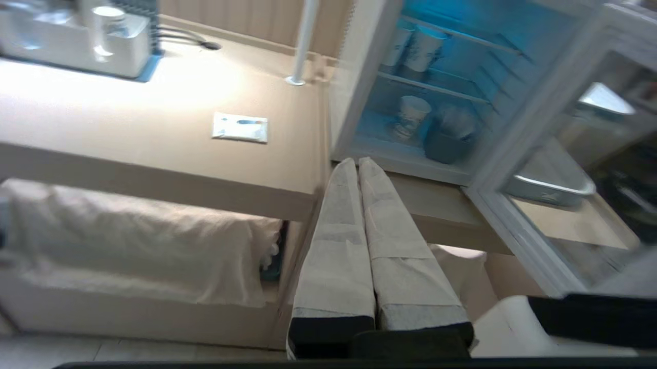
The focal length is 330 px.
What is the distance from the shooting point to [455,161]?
32.19 inches

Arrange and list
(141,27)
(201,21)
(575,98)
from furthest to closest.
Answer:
(201,21)
(141,27)
(575,98)

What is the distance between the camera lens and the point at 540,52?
66.1 cm

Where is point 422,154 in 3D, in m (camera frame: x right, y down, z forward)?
(0.236, -0.085, 0.839)

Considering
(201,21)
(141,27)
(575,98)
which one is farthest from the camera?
(201,21)

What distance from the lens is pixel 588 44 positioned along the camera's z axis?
568 mm

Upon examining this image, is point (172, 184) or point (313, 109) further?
point (313, 109)

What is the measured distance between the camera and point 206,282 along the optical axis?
1002 millimetres

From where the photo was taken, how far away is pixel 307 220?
773 mm

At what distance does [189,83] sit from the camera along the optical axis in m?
0.89

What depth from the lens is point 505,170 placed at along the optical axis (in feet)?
2.38

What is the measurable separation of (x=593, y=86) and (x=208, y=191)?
0.75 m

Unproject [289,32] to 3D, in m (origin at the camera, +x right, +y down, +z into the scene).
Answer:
(-0.138, -0.545, 1.164)

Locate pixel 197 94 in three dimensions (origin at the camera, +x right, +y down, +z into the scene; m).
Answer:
(-0.338, -0.244, 0.860)

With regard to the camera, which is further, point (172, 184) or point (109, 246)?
point (109, 246)

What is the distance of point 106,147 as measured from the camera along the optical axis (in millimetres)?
648

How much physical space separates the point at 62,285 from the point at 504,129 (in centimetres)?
120.9

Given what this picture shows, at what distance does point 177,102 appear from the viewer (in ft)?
2.66

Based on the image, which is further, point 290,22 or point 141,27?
point 290,22

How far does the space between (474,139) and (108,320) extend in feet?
4.11

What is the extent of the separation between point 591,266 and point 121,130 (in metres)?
0.95

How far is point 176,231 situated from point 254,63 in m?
0.57

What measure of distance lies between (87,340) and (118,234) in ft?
1.80
